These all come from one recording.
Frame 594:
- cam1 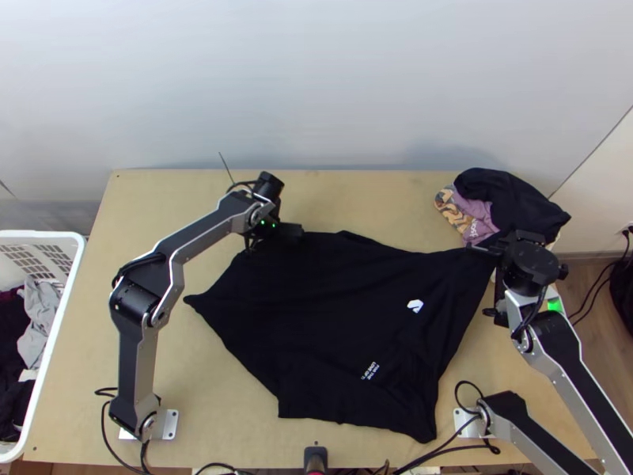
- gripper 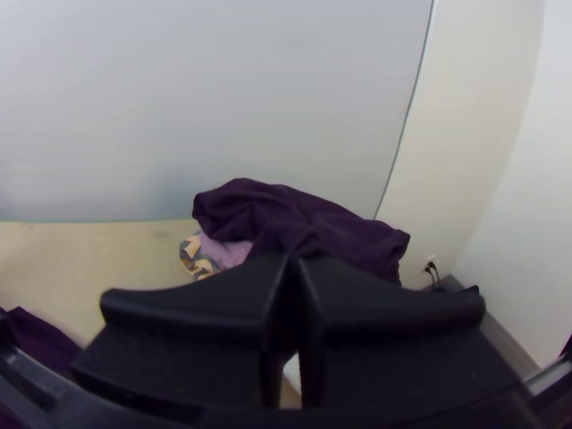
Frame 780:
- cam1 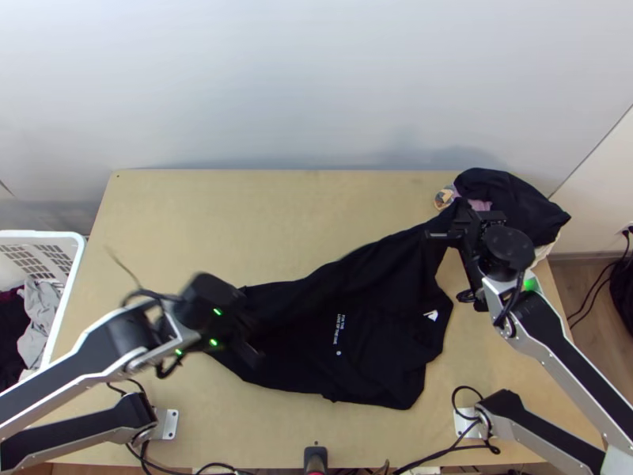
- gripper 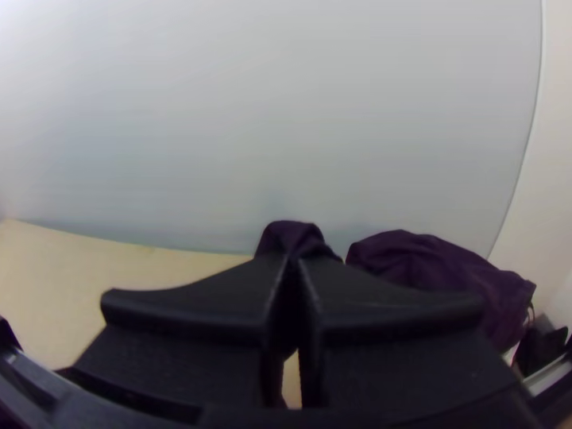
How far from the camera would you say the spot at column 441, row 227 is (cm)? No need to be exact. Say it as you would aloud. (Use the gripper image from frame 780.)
fifty-nine centimetres

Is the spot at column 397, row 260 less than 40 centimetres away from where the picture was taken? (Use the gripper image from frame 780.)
yes

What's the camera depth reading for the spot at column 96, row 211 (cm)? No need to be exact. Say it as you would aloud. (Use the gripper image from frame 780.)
fifty-two centimetres

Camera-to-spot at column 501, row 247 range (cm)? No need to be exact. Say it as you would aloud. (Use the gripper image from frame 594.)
one hundred twenty-two centimetres

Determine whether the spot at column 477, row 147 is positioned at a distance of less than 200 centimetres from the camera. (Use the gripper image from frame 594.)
yes

